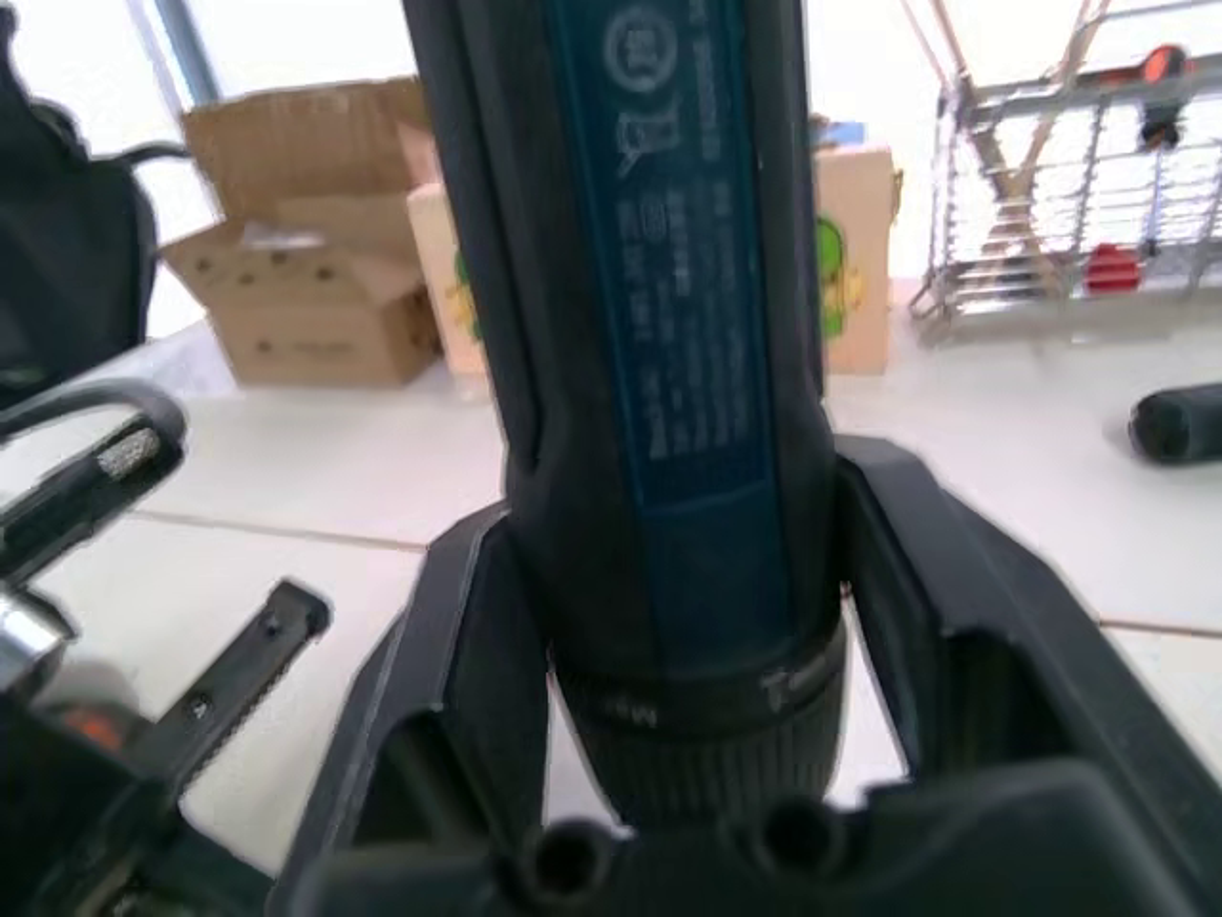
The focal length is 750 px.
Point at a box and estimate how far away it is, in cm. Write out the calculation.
Pixel: (854, 176)
Endpoints: (855, 145), (860, 373)
Span in the image = √((860 - 855)² + (373 - 145)²) = 228 px
Real span ≈ 12.6 cm
Depth = focal length × real span / span in the image = 750 × 12.6 / 228 = 41.4 cm
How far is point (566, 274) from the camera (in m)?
0.063
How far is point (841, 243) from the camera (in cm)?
41.3
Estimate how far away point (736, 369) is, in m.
0.066
